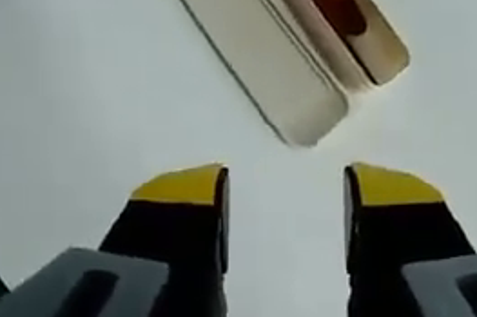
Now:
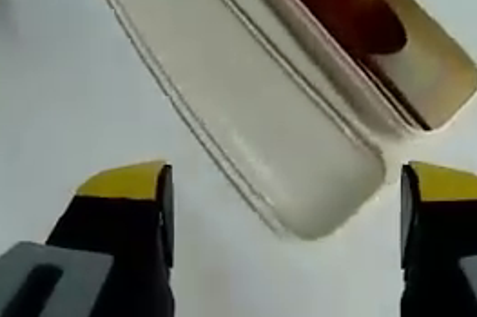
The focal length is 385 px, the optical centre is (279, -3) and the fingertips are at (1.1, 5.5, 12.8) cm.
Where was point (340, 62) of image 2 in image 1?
[322, 29]
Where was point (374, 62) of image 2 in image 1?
[344, 37]
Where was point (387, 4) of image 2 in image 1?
[355, 3]
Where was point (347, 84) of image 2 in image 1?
[325, 46]
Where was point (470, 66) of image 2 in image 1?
[404, 51]
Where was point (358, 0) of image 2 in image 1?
out of view
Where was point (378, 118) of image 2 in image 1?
[344, 73]
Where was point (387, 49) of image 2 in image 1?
[352, 31]
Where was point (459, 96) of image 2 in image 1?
[396, 68]
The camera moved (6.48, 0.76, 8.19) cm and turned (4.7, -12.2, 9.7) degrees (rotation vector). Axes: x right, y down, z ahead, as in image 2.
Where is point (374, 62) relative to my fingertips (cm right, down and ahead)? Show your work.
Same point in image 1: (344, 37)
Lens distortion: small
Corrected for the turn = (344, 37) rotated by (-4.7, 12.2, -9.7) degrees = (443, 53)
Shift in x = 443 - 374 = 69 px
Pixels from centre = 443 - 279 = 164 px
Depth = (focal length * move right - pixels from centre * move ahead) / shift = (385 * 6.48 - 164 * 8.19) / 69 = (2494.8 - 1343.16) / 69 = 1151.64 / 69 = 16.7 cm
Right of the camera ≈ 4.3 cm
Down from the camera ≈ 2.9 cm
From the fingertips = (right, down, depth) - fingertips = (4.3, 2.9, 16.7) - (1.1, 5.5, 12.8) = (3.2, -2.6, 3.9) cm
Between the fingers? no
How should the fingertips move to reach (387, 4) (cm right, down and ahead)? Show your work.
Same point in image 1: (355, 3)
Lens distortion: small
Corrected for the turn = (355, 3) rotated by (-4.7, 12.2, -9.7) degrees = (448, 15)
Shift in x = 448 - 387 = 61 px
Pixels from centre = 448 - 279 = 169 px
Depth = (focal length * move right - pixels from centre * move ahead) / shift = (385 * 6.48 - 169 * 8.19) / 61 = (2494.8 - 1384.11) / 61 = 1110.69 / 61 = 18.2 cm
Right of the camera ≈ 5.3 cm
Down from the camera ≈ 0.3 cm
From the fingertips = (right, down, depth) - fingertips = (5.3, 0.3, 18.2) - (1.1, 5.5, 12.8) = (4.2, -5.2, 5.4) cm
Between the fingers? no
